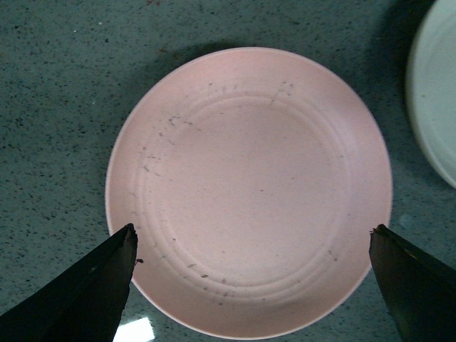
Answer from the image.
(1) Advance the TCP 7.9 centimeters along its approach direction: would it remain short of the pink plate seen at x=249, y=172?
Solution: yes
(2) If the jaws kept going straight ahead, would they pass within 2 centimeters of the pink plate?
Solution: no
